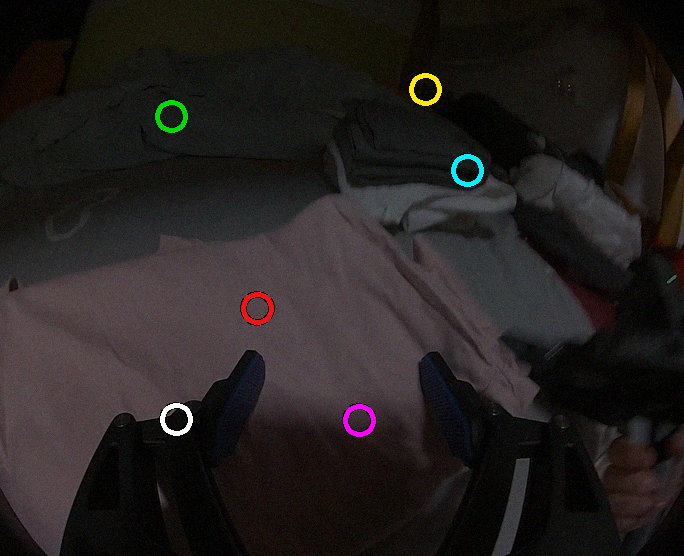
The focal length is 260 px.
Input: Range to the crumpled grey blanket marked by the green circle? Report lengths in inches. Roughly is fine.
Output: approx. 12 inches
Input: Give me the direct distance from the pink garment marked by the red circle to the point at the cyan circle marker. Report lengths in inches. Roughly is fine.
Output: approx. 10 inches
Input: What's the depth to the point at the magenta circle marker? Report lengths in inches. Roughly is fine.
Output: approx. 4 inches
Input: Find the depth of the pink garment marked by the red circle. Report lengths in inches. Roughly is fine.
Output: approx. 5 inches
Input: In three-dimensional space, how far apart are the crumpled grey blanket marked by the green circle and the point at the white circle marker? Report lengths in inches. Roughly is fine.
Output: approx. 19 inches
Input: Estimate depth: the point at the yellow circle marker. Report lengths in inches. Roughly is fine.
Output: approx. 36 inches
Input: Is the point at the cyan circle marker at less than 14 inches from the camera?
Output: yes
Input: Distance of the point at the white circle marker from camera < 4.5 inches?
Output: yes
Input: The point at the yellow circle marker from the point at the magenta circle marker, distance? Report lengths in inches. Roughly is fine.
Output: approx. 52 inches
